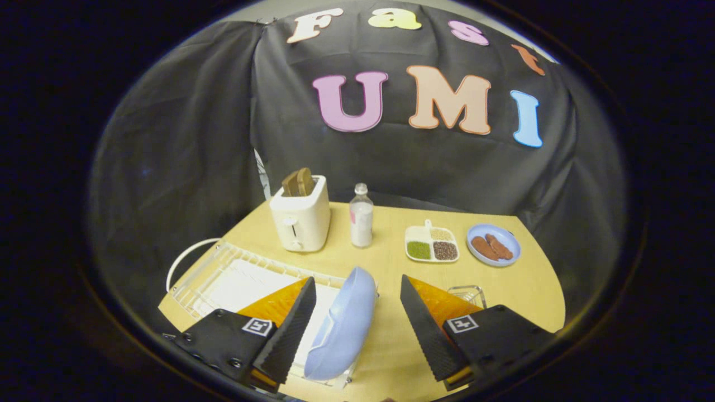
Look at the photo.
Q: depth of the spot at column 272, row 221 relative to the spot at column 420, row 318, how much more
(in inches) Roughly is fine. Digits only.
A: 20
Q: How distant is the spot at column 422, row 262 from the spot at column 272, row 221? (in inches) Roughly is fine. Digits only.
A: 20
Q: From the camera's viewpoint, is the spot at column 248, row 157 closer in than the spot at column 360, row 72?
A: No
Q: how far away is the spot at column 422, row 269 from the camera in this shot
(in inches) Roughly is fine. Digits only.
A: 16
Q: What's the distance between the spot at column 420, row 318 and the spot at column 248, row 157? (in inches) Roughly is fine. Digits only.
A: 36
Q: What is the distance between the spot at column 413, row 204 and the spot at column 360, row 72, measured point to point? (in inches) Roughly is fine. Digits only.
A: 28
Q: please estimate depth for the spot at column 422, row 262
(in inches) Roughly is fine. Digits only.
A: 17
